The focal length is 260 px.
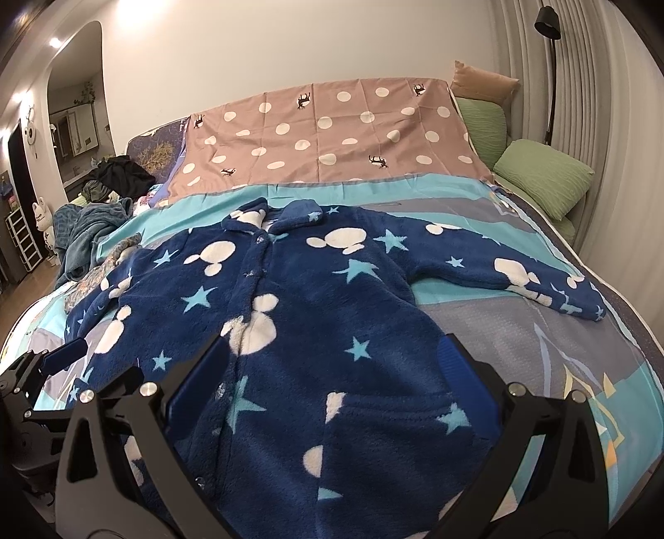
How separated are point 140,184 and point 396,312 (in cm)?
135.5

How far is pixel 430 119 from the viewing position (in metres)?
1.017

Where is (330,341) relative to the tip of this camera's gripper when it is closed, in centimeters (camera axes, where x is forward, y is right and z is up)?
(10.0, -0.3, -3.5)

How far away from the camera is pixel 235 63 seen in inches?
40.06

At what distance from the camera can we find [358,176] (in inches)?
34.06

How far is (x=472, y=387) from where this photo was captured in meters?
0.077

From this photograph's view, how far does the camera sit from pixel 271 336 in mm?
227

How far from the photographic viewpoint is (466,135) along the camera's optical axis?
1.001 meters

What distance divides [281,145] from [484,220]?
2.948ft

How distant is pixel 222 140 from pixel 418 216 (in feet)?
3.532

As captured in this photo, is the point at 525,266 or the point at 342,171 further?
the point at 342,171

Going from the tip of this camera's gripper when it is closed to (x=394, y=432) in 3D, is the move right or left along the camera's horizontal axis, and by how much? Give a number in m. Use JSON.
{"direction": "right", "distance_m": 0.039}

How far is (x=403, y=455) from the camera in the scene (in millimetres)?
124

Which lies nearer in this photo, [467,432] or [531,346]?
[467,432]

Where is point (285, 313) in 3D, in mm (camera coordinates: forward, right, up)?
(255, -49, -51)

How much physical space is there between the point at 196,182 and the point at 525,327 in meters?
1.153

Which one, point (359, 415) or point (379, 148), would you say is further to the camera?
point (379, 148)

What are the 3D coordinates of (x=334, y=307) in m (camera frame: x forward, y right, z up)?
(0.251, 0.002, -0.044)

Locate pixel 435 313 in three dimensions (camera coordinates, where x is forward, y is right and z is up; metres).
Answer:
(0.256, 0.110, -0.054)

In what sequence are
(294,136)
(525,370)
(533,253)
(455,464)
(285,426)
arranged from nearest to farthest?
(455,464) → (285,426) → (525,370) → (533,253) → (294,136)

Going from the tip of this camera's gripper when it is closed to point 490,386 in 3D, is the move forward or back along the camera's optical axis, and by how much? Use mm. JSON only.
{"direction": "back", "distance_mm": 60}

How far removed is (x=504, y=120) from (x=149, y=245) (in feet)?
5.794

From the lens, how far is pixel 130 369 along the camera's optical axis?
0.115m

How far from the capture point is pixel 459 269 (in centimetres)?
29.0

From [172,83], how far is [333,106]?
105.4 cm

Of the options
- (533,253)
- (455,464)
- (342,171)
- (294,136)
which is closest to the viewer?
(455,464)

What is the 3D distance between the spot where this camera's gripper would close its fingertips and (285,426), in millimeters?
93
